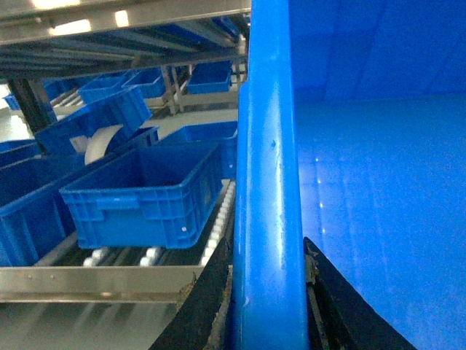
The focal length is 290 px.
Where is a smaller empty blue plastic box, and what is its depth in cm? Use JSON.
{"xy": [145, 193], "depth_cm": 64.9}
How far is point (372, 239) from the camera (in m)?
0.227
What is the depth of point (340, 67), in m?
0.240
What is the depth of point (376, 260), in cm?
22.0
